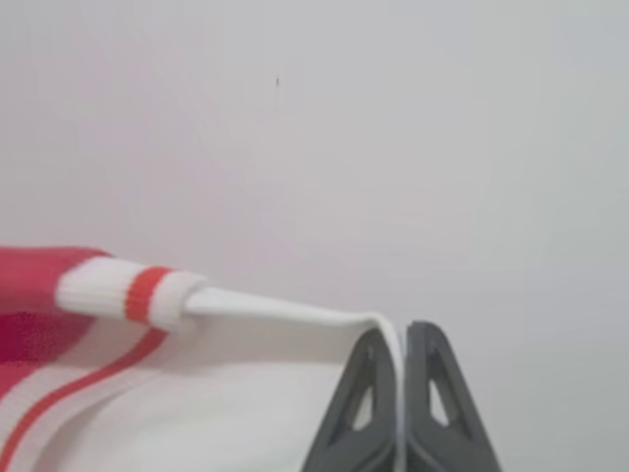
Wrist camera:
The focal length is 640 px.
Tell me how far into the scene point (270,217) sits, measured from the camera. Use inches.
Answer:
13.8 in.
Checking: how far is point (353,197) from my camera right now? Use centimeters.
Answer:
34.6 cm.
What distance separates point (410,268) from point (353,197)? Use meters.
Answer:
0.050 m.
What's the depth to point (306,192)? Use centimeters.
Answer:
34.8 cm.
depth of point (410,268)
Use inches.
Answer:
13.7 in.
